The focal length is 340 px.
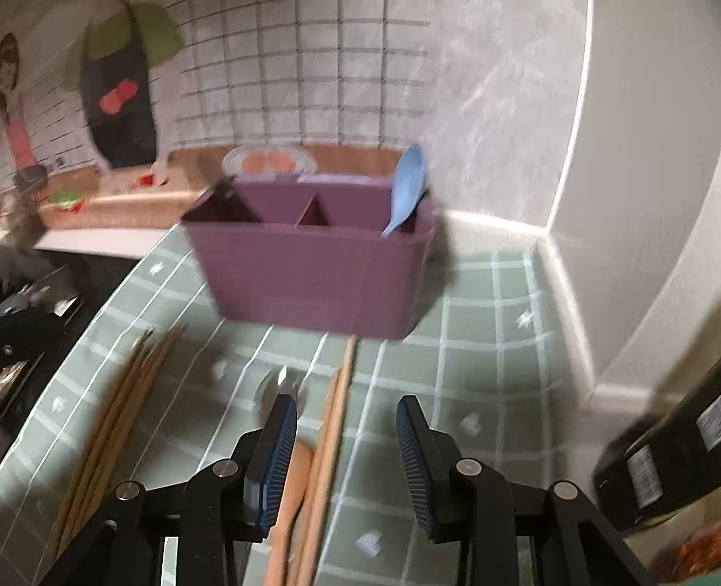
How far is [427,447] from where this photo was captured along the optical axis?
3.40 inches

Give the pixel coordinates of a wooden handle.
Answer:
[297,477]

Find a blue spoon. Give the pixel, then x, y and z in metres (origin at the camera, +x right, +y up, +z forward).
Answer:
[404, 187], at (0.035, 0.082, 0.252)

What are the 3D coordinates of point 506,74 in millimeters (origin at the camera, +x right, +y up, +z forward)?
(132, 198, 233)

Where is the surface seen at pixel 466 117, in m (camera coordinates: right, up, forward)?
(0.100, 0.164, 0.272)

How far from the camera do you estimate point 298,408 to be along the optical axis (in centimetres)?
22.9

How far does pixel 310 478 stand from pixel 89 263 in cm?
43.6

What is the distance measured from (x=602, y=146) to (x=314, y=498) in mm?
331

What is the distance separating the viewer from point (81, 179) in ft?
1.329

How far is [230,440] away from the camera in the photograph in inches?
8.13

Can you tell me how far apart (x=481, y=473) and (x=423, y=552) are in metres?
0.134

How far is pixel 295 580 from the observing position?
0.438ft

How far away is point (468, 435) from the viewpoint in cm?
21.1

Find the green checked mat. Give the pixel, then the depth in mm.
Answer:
(462, 340), 276 mm

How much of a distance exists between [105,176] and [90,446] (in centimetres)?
42.0

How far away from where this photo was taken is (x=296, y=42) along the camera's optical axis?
25.2cm

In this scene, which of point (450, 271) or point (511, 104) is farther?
point (450, 271)

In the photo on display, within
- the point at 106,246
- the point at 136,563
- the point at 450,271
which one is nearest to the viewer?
the point at 136,563

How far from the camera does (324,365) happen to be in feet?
0.848

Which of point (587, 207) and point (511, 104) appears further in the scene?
point (511, 104)
